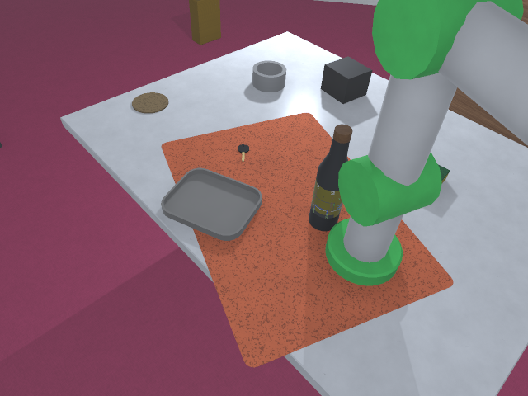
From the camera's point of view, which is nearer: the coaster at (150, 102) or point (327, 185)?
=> point (327, 185)
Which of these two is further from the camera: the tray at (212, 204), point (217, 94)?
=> point (217, 94)
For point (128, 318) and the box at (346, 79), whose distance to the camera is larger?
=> point (128, 318)
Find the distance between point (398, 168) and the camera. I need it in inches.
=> 22 inches
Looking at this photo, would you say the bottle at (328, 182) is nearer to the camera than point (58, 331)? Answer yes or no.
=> yes
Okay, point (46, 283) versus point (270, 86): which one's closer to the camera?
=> point (270, 86)
